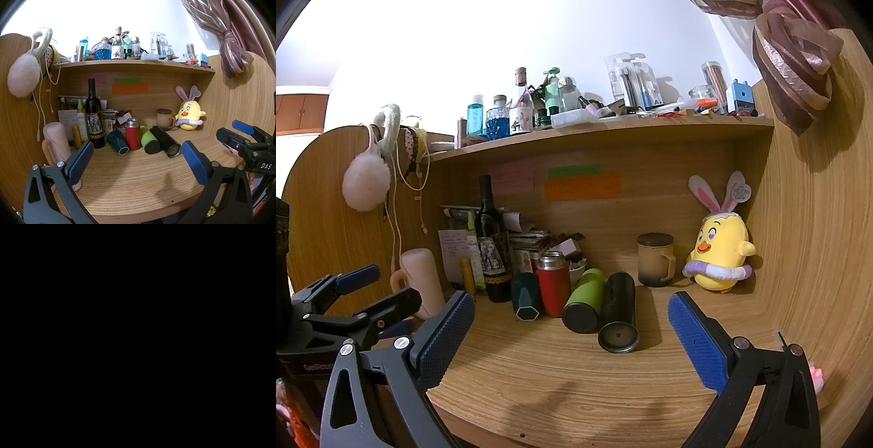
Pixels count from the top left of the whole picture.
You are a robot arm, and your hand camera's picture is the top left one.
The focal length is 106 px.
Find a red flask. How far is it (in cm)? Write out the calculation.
Position in the image: (132, 133)
Opposite edges: (132, 117), (132, 150)
Apparent size = 150 - 117 = 33 px
True size ≈ 13.7 cm
Distance = focal length · true size / apparent size = 106 · 13.7 / 33 = 44.0 cm
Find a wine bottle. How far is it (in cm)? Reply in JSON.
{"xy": [94, 117], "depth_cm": 39.2}
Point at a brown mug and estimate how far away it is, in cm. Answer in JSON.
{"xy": [164, 119], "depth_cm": 58.1}
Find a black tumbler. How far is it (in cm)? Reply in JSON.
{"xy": [165, 141], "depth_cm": 39.0}
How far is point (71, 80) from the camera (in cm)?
50.5
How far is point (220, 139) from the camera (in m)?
0.107
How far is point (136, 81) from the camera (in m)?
0.590
